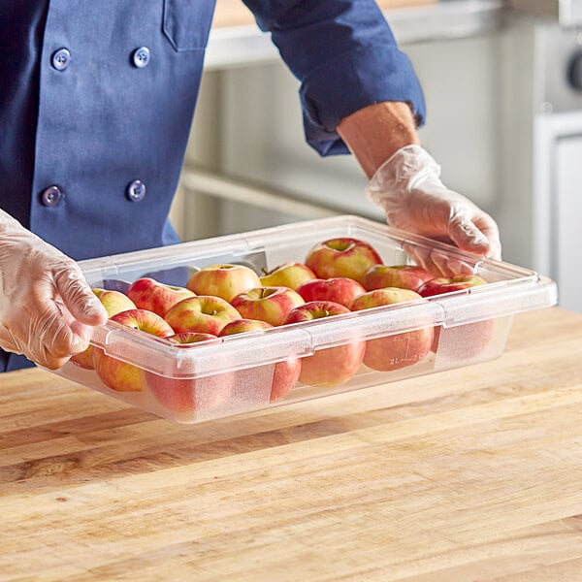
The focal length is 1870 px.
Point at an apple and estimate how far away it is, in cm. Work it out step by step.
Position in the image: (190, 387)
Endpoints: (145, 378), (232, 389)
Size in the image = √((232 − 145)² + (389 − 378)²) = 88 px
True size ≈ 7.5 cm
Distance from the camera = focal length × true size / size in the image = 1870 × 7.5 / 88 = 159.4 cm
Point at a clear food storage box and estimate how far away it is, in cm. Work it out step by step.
Position in the image: (312, 339)
Endpoints: (60, 371), (553, 297)
Size in the image = √((553 − 60)² + (371 − 297)²) = 499 px
True size ≈ 44.8 cm
Distance from the camera = focal length × true size / size in the image = 1870 × 44.8 / 499 = 167.9 cm
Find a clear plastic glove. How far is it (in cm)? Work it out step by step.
Position in the image: (431, 209)
Endpoints: (382, 165), (500, 258)
Size in the image = √((500 − 382)² + (258 − 165)²) = 150 px
True size ≈ 16.1 cm
Distance from the camera = focal length × true size / size in the image = 1870 × 16.1 / 150 = 200.7 cm
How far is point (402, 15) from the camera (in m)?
2.809
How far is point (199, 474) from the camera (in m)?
1.620
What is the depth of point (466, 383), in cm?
181.3
